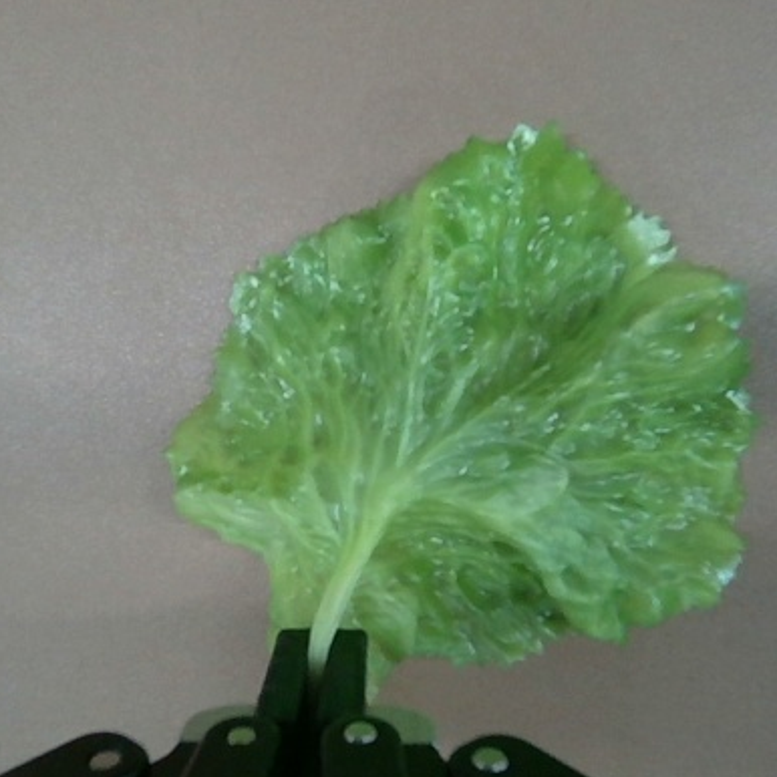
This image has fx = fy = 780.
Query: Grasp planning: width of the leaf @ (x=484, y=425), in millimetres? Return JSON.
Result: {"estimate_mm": 126}
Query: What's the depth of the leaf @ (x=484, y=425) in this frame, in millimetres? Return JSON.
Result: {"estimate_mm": 161}
